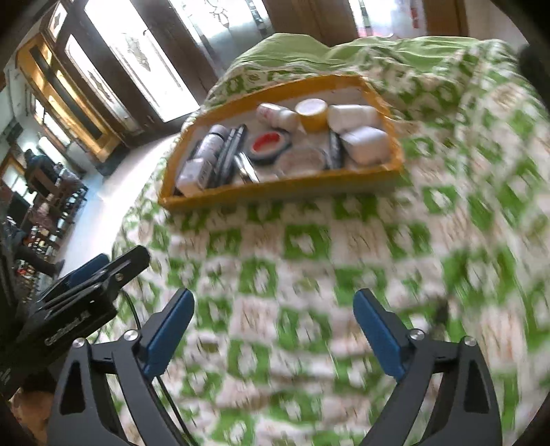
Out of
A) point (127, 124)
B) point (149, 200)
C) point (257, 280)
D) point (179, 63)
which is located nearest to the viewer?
point (257, 280)

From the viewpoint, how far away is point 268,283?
18.4cm

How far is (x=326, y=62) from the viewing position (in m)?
0.340

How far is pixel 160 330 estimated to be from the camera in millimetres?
72

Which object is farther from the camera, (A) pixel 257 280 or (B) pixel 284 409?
(A) pixel 257 280

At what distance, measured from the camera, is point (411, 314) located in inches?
5.21

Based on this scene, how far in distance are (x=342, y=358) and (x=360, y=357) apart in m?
0.014

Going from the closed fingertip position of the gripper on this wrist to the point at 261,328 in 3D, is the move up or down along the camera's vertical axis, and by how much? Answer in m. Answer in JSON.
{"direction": "down", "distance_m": 0.046}

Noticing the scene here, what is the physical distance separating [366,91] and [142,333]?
1.076 ft

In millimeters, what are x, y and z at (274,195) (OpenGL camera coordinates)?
(0, 35, -211)

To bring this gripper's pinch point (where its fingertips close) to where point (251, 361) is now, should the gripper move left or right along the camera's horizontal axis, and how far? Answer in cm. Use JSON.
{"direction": "left", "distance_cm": 2.0}

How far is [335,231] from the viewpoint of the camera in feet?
0.604

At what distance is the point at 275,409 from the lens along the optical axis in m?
0.128

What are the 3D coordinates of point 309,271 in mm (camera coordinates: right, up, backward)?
(31, -35, -177)

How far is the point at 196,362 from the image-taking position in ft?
0.550

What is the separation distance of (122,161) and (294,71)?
2722 millimetres

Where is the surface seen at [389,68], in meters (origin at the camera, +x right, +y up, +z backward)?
(0.179, 0.251, -0.216)

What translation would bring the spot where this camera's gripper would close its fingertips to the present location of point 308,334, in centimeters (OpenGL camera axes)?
(2.6, -4.6, -2.3)

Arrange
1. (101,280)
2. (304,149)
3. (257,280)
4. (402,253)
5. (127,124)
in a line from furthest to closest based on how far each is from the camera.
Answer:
1. (127,124)
2. (304,149)
3. (257,280)
4. (402,253)
5. (101,280)

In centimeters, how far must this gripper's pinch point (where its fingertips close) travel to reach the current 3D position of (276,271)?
5.8

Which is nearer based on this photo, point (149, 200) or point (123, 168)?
point (149, 200)

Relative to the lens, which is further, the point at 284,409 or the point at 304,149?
the point at 304,149

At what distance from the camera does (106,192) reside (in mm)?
1852

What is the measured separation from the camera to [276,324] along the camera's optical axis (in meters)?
0.163

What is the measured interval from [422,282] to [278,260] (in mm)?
131

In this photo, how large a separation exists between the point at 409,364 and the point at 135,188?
195.7 cm

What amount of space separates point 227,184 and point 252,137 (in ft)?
0.309
